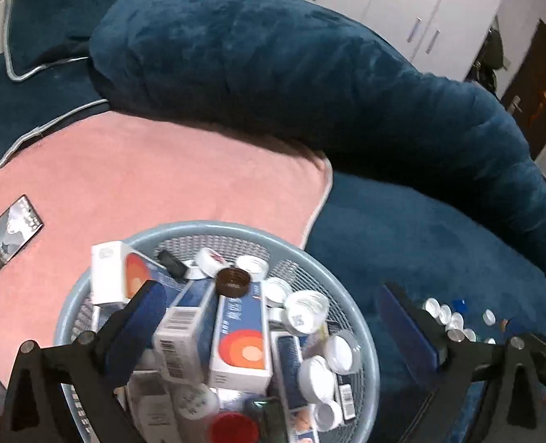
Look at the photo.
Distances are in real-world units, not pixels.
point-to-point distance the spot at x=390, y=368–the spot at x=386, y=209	31.7 centimeters
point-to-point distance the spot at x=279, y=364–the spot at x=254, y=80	41.3 centimeters
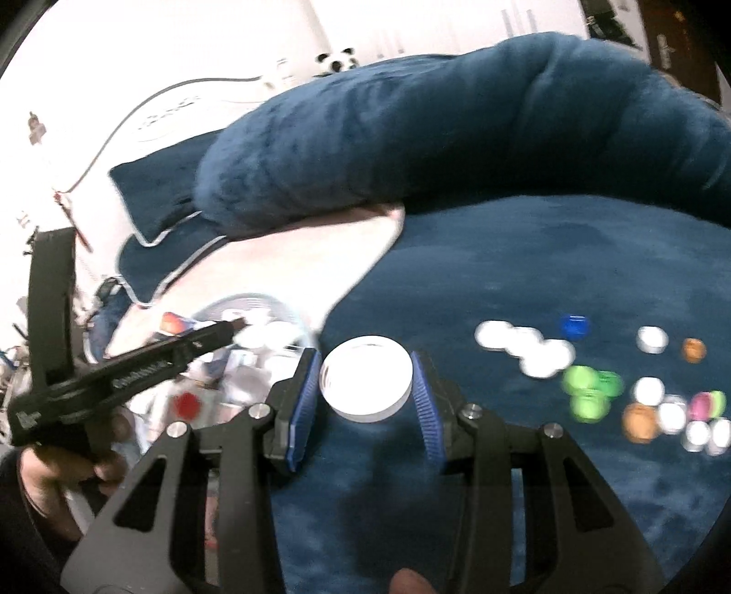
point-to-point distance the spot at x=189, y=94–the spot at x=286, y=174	88.8 centimeters
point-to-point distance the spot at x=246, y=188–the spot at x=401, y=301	47.0 centimeters
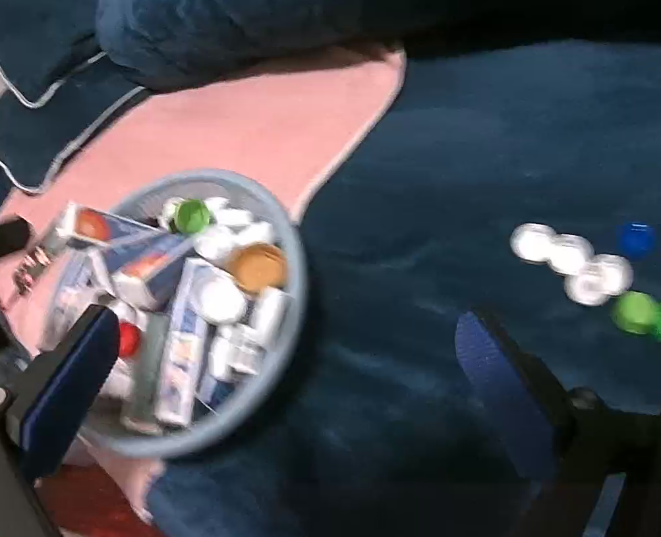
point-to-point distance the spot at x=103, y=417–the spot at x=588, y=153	48.1 centimeters
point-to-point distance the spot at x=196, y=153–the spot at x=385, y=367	38.7 centimeters
